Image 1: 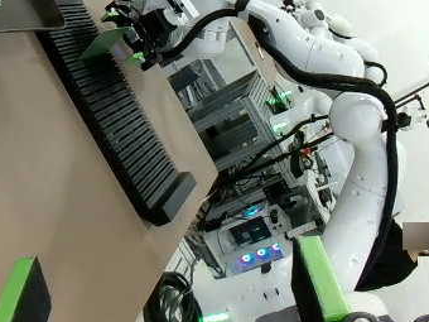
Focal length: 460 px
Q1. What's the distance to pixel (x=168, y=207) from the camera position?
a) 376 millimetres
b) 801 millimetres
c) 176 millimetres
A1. b

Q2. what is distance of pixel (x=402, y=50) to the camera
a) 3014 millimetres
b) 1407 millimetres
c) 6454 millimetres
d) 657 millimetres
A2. a

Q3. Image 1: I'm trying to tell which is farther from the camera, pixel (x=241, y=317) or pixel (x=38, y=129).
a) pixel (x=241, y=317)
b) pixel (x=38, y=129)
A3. a

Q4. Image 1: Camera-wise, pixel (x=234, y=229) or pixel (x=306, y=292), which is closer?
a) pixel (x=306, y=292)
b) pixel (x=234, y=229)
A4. a

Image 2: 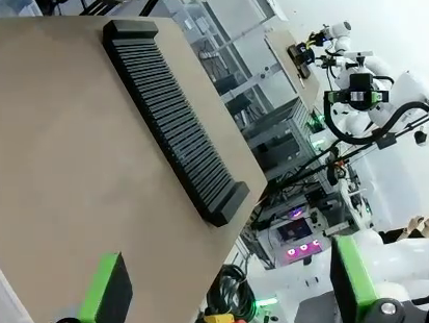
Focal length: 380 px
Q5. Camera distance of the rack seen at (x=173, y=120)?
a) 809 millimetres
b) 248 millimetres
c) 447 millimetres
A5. a

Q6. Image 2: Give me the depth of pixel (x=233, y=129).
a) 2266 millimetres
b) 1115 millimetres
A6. b

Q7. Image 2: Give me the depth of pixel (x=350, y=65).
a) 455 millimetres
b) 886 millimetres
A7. b

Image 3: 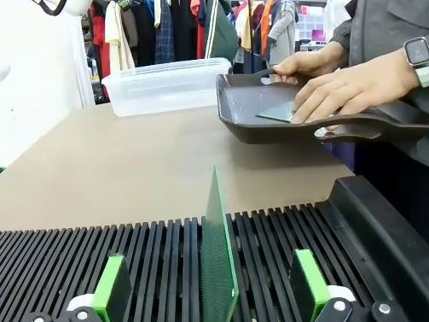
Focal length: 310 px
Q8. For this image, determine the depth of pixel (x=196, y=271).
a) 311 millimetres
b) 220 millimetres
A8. b

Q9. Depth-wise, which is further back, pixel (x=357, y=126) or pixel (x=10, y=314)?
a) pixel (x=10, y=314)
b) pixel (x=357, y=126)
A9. b

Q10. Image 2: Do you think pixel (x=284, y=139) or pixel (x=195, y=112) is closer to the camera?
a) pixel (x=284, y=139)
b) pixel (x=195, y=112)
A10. b

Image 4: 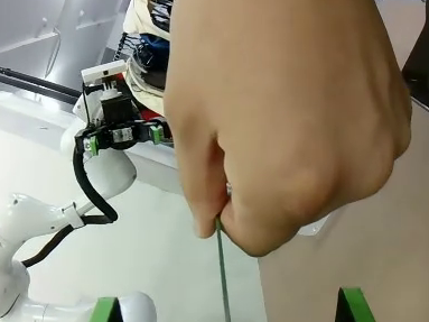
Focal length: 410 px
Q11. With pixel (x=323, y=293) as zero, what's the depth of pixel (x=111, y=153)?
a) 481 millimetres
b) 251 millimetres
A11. b

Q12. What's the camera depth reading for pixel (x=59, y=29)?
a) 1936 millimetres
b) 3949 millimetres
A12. b

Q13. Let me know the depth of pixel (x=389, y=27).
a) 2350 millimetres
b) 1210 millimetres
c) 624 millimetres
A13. c

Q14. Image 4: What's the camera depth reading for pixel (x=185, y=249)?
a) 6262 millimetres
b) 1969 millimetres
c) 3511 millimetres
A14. b

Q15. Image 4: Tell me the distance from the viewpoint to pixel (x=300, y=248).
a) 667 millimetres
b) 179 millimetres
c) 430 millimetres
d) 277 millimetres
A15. a

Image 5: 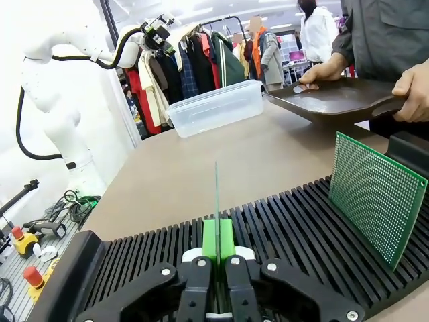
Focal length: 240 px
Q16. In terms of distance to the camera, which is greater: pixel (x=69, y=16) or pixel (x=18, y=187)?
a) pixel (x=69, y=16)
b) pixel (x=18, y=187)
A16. b

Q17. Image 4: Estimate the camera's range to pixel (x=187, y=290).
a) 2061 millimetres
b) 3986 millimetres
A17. a

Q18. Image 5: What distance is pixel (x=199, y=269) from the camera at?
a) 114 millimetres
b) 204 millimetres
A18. a

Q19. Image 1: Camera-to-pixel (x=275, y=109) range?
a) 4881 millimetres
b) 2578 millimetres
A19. b

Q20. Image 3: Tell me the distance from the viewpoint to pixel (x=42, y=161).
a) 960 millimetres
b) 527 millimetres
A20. b

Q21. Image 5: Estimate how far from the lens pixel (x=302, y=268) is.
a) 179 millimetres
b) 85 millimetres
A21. a

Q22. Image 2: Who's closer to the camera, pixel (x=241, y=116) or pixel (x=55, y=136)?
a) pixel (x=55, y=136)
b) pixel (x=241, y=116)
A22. a

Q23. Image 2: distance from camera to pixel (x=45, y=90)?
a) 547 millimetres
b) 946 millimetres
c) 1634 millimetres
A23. a

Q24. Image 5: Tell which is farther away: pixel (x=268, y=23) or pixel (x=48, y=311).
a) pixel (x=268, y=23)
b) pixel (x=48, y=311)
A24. a

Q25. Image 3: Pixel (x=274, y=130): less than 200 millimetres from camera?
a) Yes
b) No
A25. b

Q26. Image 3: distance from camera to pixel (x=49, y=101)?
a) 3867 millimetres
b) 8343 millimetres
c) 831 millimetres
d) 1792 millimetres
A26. d

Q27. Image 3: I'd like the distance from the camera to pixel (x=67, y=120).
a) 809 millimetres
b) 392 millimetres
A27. a

